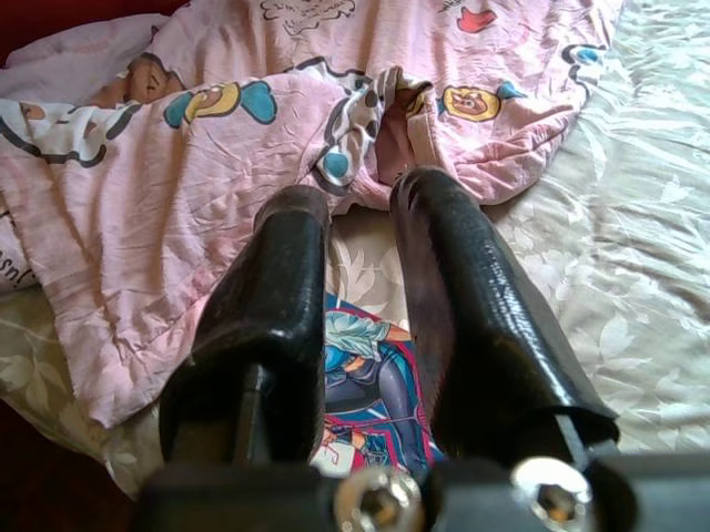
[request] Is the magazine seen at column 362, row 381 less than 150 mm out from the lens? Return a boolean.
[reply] false
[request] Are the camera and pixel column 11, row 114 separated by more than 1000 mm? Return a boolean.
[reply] false
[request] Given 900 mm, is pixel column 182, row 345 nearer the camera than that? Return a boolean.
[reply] true
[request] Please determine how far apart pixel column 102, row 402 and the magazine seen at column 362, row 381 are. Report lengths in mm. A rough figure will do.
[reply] 206 mm
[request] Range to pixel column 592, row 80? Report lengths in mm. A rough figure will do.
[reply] 564 mm
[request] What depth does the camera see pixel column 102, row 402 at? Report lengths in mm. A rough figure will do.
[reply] 347 mm
